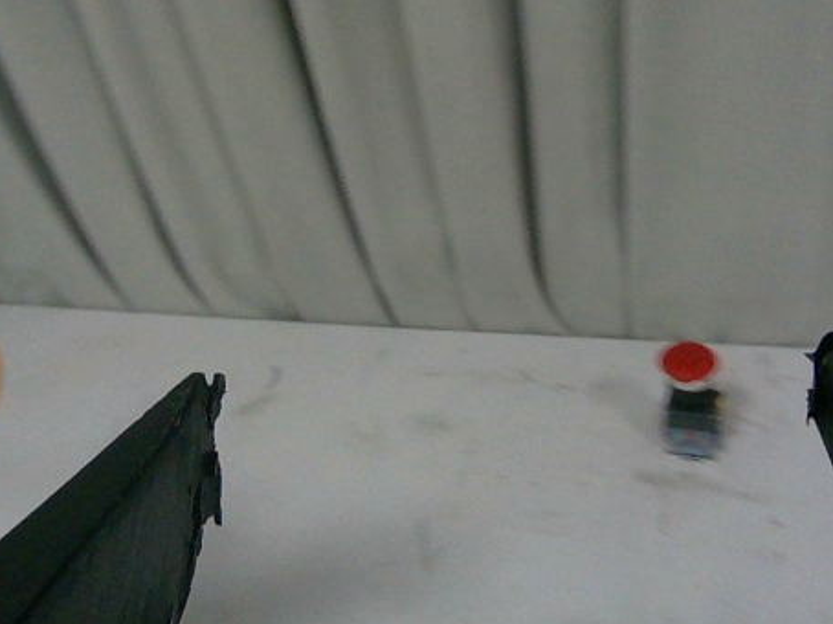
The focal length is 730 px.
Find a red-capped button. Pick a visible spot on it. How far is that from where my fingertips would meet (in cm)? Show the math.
Where the fingertips would meet: at (482, 376), depth: about 10.0 cm
Red-capped button: at (687, 360), depth: about 48.4 cm
Forward = object depth - fingertip depth = 48.4 - 10.0 = 38.4 cm
Right of the fingertips: about 16.6 cm
Down from the fingertips: about 7.6 cm
Distance = sqrt(forward^2 + right^2 + down^2) = sqrt(38.4^2 + 16.6^2 + 7.6^2) = 42.5 cm
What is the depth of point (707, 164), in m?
0.508
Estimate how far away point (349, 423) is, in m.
0.612
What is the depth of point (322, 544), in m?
0.507
